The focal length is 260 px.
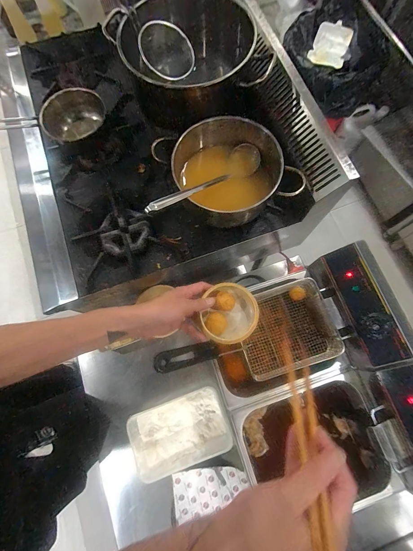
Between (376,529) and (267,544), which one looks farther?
(376,529)

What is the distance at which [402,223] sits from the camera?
1338mm

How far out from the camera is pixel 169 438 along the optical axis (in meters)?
0.72

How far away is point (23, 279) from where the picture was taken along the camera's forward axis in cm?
139.0

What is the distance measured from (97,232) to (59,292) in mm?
179

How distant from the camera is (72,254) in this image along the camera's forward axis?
0.68m

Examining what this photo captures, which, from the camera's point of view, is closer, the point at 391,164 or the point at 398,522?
the point at 398,522

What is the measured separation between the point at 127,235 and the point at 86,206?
144 mm

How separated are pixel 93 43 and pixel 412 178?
58.63 inches

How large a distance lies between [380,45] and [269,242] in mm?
1163

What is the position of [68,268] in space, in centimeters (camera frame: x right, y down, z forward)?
(-35.4, -1.7, 66.6)

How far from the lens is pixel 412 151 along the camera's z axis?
1.30 m

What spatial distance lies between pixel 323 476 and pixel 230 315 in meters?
0.27

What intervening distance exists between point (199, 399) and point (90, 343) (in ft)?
1.56

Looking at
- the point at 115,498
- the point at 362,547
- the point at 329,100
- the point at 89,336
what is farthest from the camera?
the point at 329,100

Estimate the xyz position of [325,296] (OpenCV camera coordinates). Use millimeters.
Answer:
(287, 51, 628)

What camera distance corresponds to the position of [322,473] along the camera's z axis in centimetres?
24.5

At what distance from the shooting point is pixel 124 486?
3.478ft

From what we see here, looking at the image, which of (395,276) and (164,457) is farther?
(395,276)

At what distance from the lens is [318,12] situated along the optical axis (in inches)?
50.30

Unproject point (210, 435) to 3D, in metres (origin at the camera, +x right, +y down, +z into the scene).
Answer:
(0.012, 0.447, 0.726)

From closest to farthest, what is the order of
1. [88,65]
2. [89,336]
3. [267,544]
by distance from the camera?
1. [267,544]
2. [89,336]
3. [88,65]

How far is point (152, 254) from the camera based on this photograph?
670 mm
